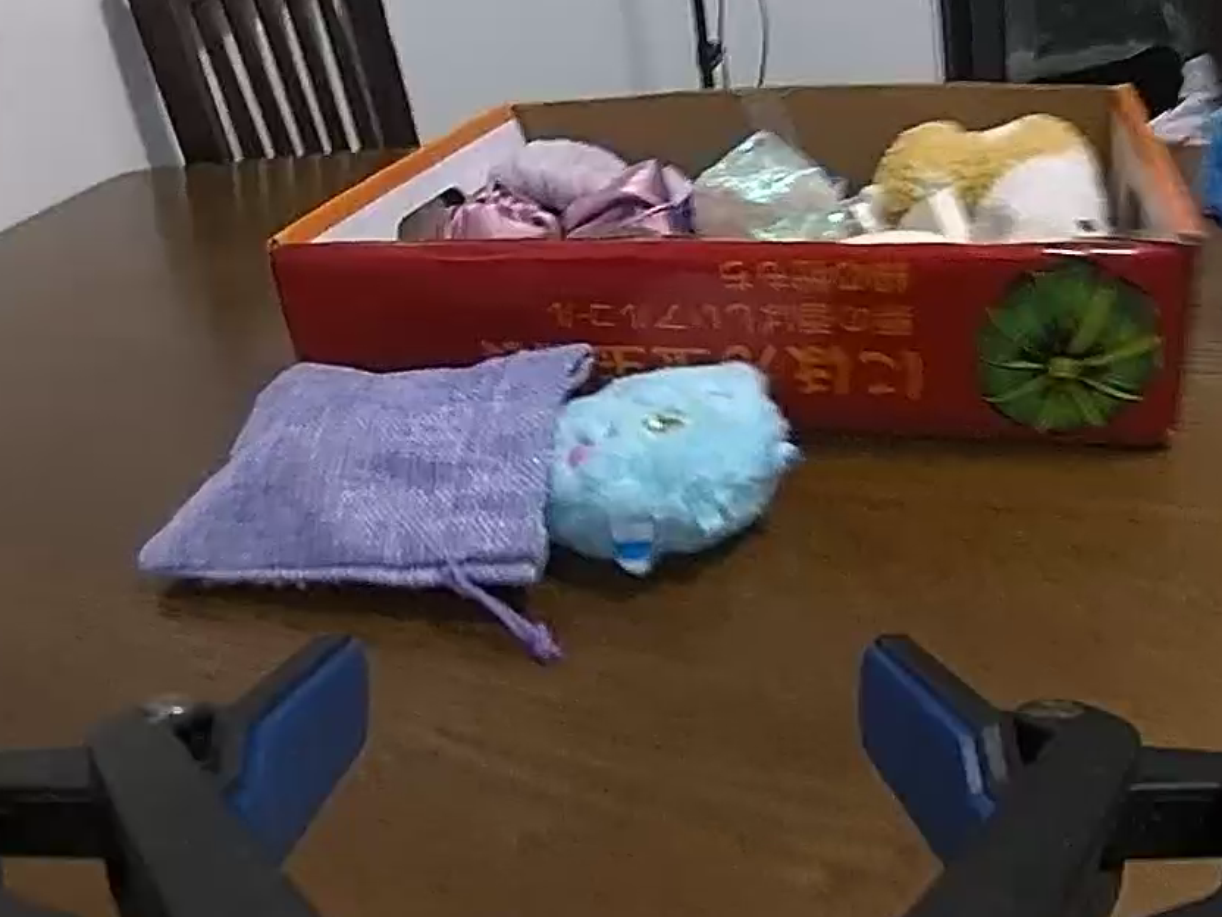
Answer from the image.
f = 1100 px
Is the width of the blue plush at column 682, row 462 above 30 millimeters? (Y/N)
Y

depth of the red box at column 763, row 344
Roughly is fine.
approximately 340 millimeters

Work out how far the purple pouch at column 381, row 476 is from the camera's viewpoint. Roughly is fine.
approximately 307 millimeters

